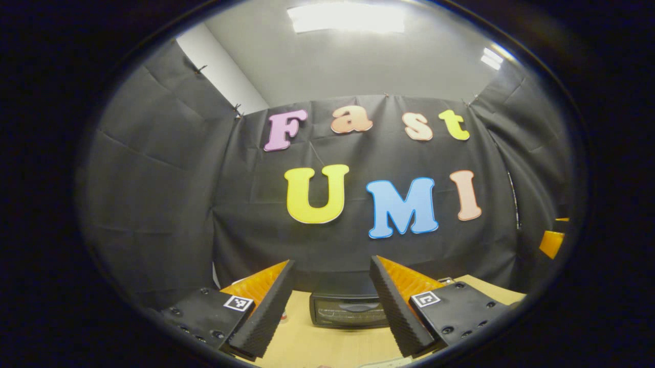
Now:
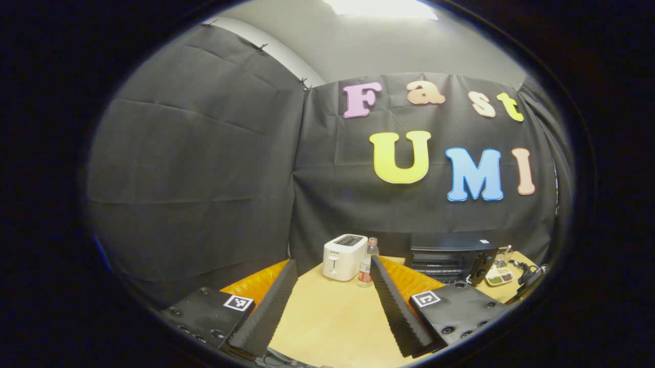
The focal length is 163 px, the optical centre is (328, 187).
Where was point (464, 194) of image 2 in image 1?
[389, 230]
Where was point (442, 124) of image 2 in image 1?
[366, 155]
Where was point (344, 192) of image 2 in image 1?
[258, 230]
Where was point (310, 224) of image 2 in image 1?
[233, 260]
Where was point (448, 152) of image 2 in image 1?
[369, 186]
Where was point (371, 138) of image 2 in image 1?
[286, 174]
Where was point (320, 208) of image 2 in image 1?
[238, 245]
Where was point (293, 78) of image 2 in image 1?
[226, 105]
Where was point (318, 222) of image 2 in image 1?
[239, 259]
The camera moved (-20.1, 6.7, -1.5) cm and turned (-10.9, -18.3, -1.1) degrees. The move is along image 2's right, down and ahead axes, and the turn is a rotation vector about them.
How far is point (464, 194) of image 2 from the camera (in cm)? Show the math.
In image 1: (389, 230)
Lens distortion: too large to triangulate
Depth by eye ≈ 63.7 cm
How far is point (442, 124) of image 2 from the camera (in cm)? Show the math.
In image 1: (366, 155)
Lens distortion: too large to triangulate
Depth by eye ≈ 71.8 cm
